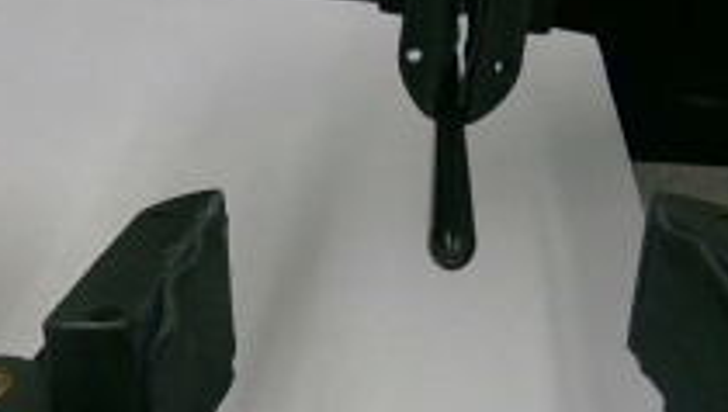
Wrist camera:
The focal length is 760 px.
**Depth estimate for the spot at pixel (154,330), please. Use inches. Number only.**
3.1

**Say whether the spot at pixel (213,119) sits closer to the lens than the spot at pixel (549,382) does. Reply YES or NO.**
NO

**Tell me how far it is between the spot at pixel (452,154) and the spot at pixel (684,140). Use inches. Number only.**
15.0

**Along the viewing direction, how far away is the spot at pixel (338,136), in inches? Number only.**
16.0

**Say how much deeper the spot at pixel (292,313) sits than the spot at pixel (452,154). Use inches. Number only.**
5.5

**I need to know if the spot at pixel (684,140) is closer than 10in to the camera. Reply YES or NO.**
NO

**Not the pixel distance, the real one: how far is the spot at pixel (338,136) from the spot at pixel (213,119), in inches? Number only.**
2.7

